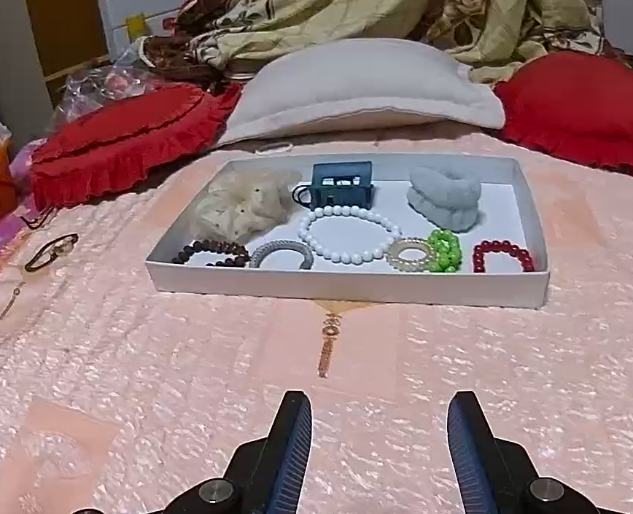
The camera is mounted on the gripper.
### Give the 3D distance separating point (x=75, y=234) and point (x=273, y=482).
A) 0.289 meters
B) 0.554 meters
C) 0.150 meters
B

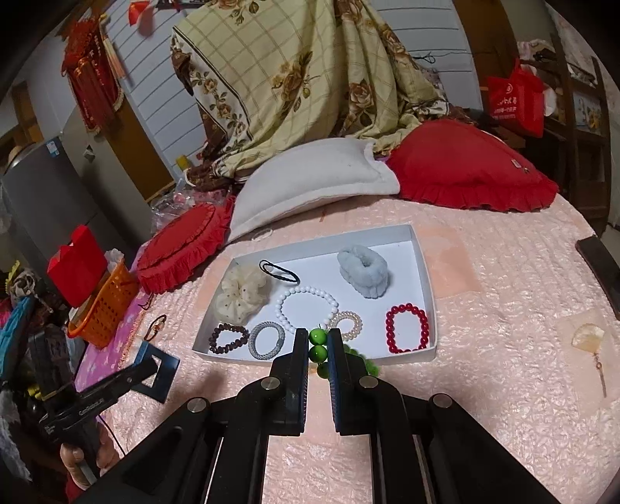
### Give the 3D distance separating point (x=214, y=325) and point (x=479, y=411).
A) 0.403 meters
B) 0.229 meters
A

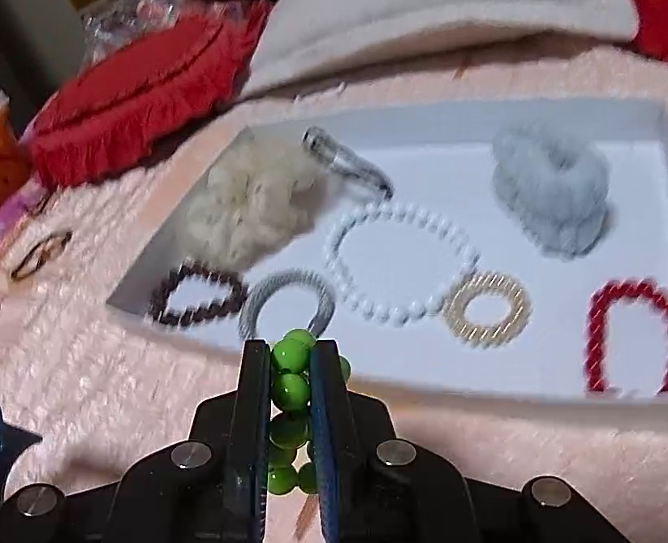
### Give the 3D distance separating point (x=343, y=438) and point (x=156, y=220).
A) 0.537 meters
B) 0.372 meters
B

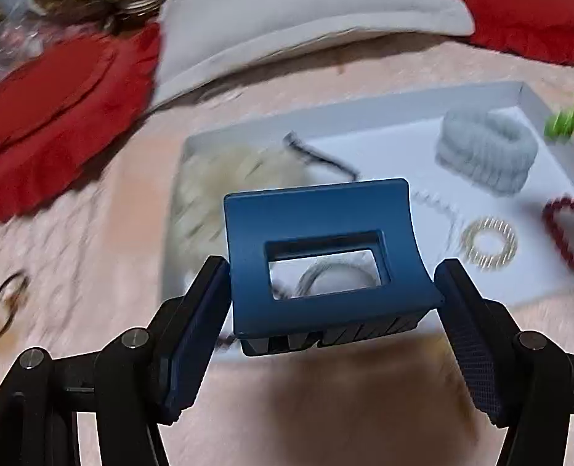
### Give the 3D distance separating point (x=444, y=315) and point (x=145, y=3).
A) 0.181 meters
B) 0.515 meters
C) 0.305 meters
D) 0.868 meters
D

